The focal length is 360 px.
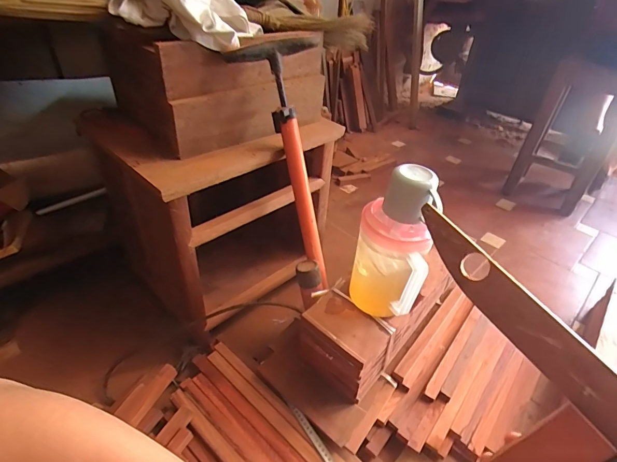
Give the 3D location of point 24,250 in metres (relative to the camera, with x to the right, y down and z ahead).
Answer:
(-0.661, 0.047, 0.847)

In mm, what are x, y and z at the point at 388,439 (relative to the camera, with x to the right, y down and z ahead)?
(168, 442, 769)

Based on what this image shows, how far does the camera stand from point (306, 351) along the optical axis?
75.1 centimetres

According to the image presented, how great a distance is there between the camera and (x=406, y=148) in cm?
200.0

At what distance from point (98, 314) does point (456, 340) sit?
94.4cm

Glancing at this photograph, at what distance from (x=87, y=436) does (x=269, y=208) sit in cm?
61.4

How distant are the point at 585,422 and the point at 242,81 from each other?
704 mm

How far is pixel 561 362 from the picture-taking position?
209 millimetres

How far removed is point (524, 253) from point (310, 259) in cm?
97.3

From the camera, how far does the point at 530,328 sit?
0.219 m

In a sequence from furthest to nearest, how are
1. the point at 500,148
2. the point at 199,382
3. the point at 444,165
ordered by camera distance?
1. the point at 500,148
2. the point at 444,165
3. the point at 199,382

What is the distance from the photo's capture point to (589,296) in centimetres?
120.8

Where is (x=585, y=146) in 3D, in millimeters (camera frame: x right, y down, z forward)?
(1304, -399, 1711)

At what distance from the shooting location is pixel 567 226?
1.538 metres

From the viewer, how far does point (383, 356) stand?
0.747 meters

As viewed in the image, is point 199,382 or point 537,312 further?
point 199,382

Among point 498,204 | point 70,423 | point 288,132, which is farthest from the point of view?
point 498,204

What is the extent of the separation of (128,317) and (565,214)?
5.795ft

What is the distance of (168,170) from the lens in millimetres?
644

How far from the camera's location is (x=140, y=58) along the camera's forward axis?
2.343ft

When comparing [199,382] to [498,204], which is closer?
[199,382]

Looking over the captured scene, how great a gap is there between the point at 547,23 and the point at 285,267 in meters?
2.190

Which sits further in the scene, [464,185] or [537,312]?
[464,185]
